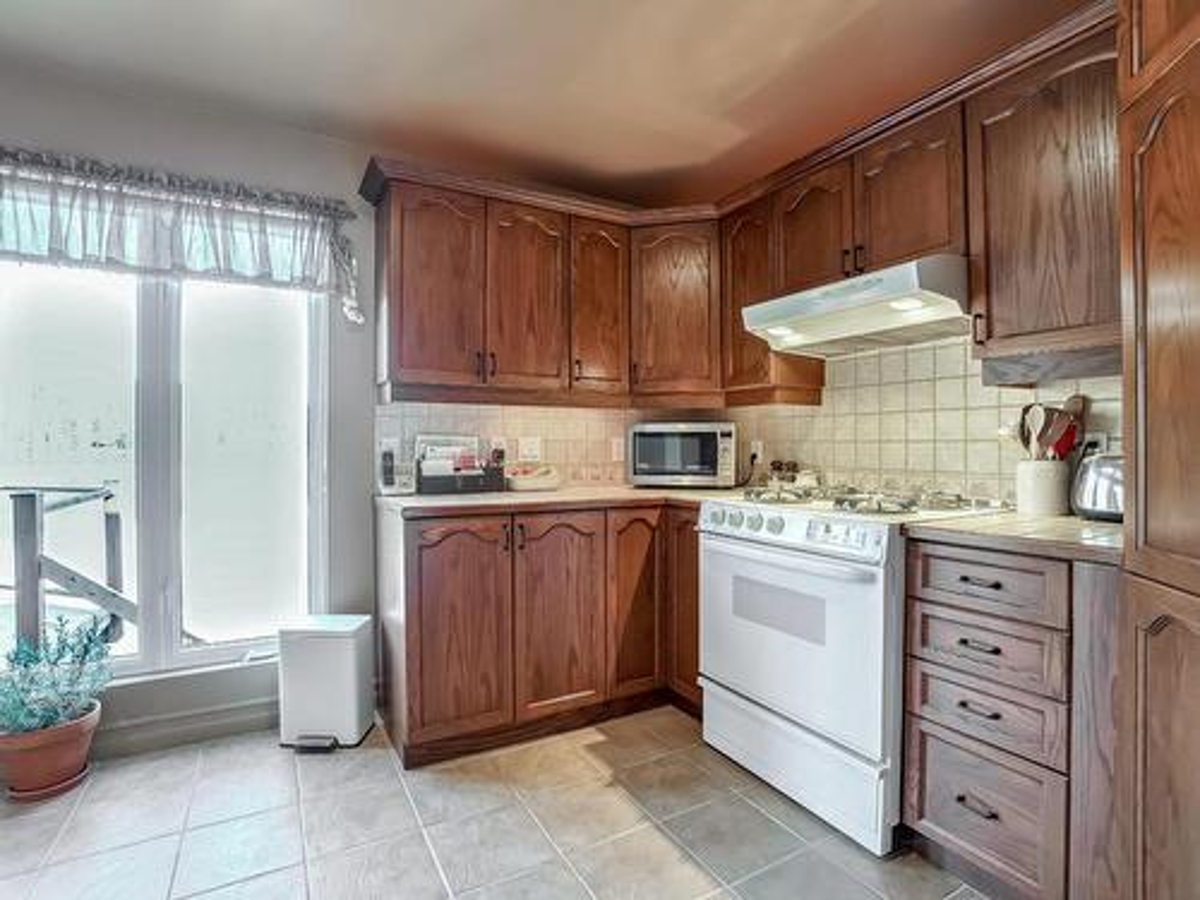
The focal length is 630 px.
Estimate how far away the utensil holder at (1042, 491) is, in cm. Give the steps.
Endpoints: (1042, 459), (1042, 516)
Physical span ~ 16.7 cm
Span in pixels = 516 - 459 = 57 px
Depth = focal length * physical span / span in pixels = 630 * 16.7 / 57 = 184.6 cm
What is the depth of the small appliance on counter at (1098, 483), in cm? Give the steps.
Endpoints: (1098, 453), (1098, 520)
Physical span ~ 18.3 cm
Span in pixels = 520 - 453 = 67 px
Depth = focal length * physical span / span in pixels = 630 * 18.3 / 67 = 172.1 cm
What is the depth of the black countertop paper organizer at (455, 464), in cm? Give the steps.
Endpoints: (414, 464), (504, 464)
Physical span ~ 39.2 cm
Span in pixels = 504 - 414 = 90 px
Depth = focal length * physical span / span in pixels = 630 * 39.2 / 90 = 274.4 cm
